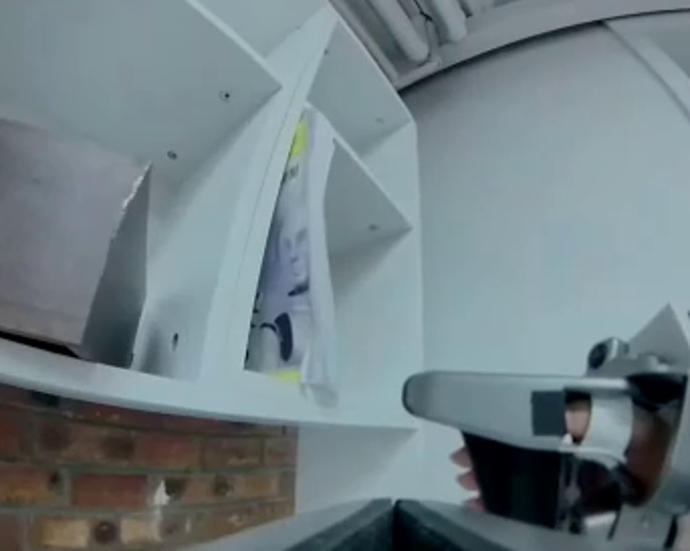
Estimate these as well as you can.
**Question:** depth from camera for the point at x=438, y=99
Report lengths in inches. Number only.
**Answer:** 48.5

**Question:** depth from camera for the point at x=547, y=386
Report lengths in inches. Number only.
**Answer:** 4.0

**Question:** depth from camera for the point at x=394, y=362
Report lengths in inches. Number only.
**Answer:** 16.5

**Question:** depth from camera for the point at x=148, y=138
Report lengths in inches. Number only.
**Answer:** 14.6

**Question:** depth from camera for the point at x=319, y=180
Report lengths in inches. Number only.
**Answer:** 10.9

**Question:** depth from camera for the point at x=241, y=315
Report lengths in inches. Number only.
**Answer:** 8.2

